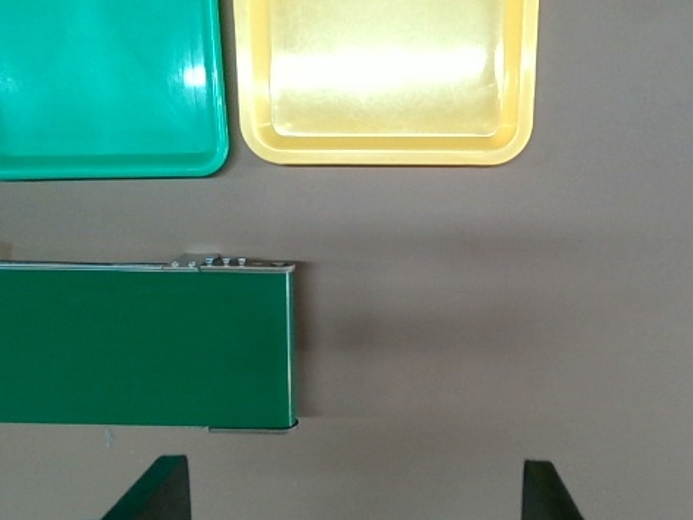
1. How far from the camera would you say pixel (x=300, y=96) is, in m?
The depth of pixel (x=300, y=96) is 0.542 meters.
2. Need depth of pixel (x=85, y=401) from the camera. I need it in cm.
From the viewpoint of this photo, pixel (x=85, y=401) is 54.6 centimeters away.
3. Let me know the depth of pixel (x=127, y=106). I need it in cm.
Pixel (x=127, y=106) appears at a camera distance of 55.9 centimeters.
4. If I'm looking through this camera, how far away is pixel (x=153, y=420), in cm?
Along the camera's viewing axis, pixel (x=153, y=420) is 54.4 centimeters out.
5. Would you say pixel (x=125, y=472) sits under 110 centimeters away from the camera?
Yep
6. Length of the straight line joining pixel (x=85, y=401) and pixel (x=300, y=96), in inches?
From pixel (x=85, y=401) to pixel (x=300, y=96) it is 13.7 inches.
